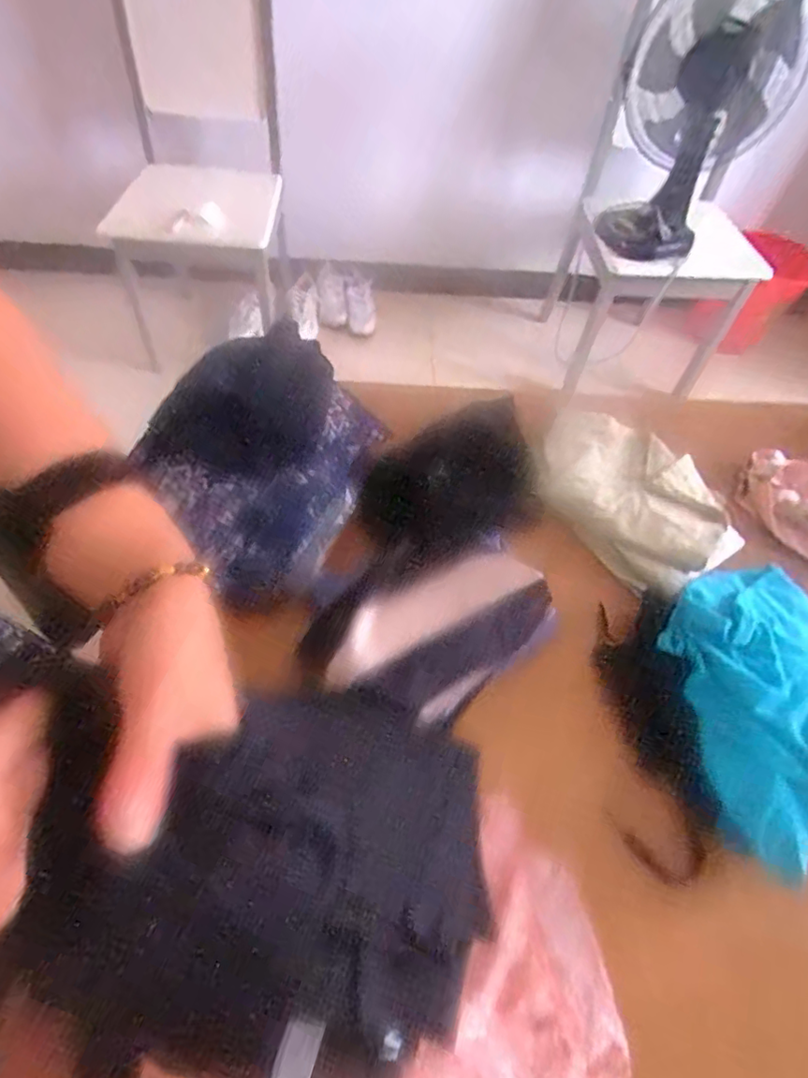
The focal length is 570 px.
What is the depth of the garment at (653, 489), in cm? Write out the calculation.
Endpoints: (556, 415), (712, 570)
Actual size: about 29.9 cm
Size in the image = sqrt((712 - 556)^2 + (570 - 415)^2) = 220 px
Depth = focal length * actual size / size in the image = 570 * 29.9 / 220 = 77.5 cm
